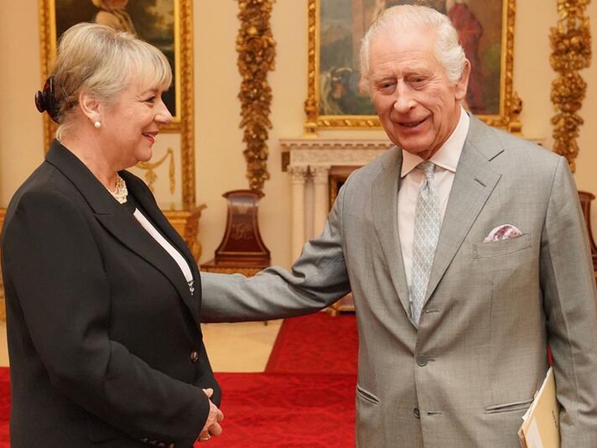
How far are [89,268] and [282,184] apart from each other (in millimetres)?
7091

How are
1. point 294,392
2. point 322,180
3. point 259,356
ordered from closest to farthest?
point 294,392, point 259,356, point 322,180

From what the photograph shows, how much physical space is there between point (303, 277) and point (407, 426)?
0.65 meters

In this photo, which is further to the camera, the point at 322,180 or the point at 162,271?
the point at 322,180

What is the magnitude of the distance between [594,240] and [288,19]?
4.35 m

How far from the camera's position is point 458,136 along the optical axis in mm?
2193

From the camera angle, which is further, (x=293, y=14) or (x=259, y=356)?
(x=293, y=14)

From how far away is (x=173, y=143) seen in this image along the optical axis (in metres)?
8.84

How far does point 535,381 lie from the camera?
82.8 inches

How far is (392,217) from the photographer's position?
2.19m

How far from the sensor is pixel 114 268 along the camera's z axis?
1955 millimetres

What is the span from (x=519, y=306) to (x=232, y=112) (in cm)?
707

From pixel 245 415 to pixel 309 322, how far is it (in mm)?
2884

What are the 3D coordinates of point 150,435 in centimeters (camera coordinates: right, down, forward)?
(-40, 57, 202)

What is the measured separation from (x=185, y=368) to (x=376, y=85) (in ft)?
3.25

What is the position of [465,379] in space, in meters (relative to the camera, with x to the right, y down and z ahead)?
(0.46, 0.43, 2.06)

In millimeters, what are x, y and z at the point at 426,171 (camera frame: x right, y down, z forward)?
(373, -153, 2203)

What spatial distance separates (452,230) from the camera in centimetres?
206

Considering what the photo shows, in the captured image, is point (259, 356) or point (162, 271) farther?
point (259, 356)

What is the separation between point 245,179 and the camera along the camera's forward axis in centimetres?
892

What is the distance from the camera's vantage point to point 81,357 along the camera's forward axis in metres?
1.83

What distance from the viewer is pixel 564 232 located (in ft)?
6.60

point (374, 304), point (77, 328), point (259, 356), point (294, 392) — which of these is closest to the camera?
point (77, 328)
